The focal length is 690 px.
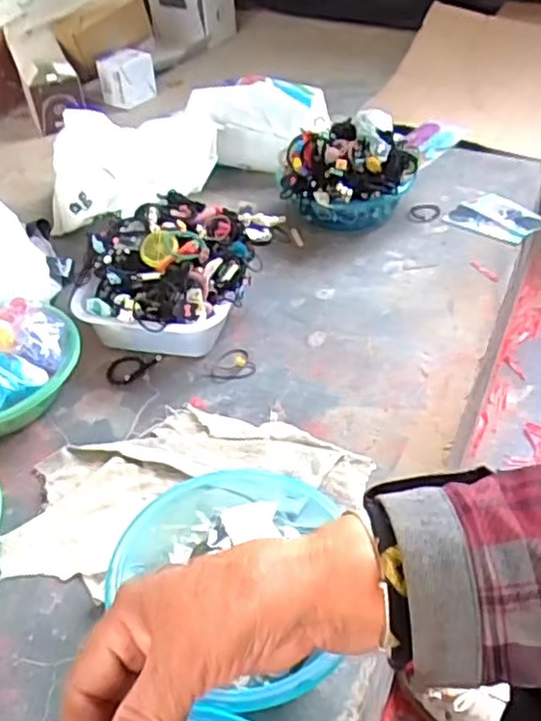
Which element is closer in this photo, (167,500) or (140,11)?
(167,500)

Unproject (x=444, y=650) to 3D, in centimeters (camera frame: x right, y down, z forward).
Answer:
(7.2, 12.0, 28.1)

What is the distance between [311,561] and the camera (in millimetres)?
286

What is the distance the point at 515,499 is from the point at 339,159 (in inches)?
34.10

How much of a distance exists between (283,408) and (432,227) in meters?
0.497

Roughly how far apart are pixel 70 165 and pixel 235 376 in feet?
1.806

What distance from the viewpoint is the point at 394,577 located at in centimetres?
27.7

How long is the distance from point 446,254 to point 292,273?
24.9cm

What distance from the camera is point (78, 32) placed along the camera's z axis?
161.7cm

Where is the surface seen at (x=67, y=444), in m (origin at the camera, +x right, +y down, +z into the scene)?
(-0.241, 0.100, 0.812)

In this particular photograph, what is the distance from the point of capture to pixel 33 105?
1604 mm

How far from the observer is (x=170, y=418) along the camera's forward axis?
84.2 cm

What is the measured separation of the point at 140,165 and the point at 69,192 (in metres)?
0.130

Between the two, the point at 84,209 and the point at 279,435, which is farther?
the point at 84,209

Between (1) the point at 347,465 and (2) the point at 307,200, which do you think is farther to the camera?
(2) the point at 307,200

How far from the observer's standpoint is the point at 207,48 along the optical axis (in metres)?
2.105

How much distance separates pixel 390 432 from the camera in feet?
2.665

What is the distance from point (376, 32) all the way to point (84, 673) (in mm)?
2032

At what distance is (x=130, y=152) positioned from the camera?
1223mm

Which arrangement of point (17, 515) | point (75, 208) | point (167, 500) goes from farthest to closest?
point (75, 208)
point (17, 515)
point (167, 500)

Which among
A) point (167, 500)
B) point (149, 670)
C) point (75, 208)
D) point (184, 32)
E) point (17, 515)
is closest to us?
point (149, 670)

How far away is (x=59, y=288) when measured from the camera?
108.2cm

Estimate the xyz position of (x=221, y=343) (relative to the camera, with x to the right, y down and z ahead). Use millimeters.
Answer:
(-68, -23, 952)
